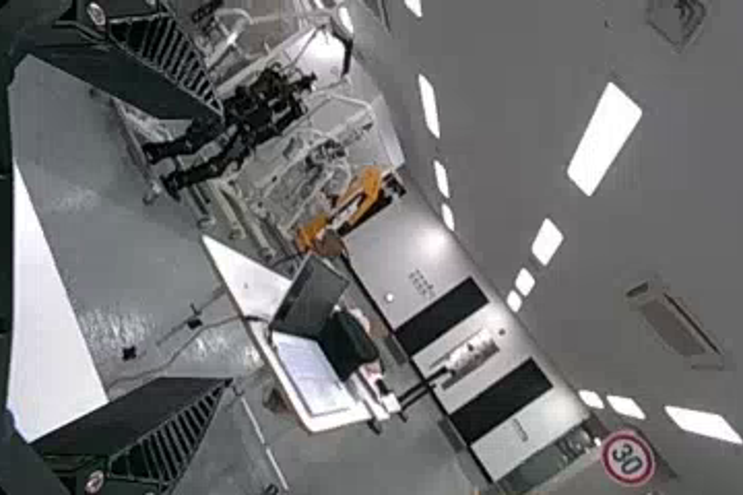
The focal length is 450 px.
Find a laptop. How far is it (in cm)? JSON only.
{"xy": [318, 285], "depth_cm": 130.4}
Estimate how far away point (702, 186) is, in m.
2.560
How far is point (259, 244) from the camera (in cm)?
452.2
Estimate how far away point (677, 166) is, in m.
2.637
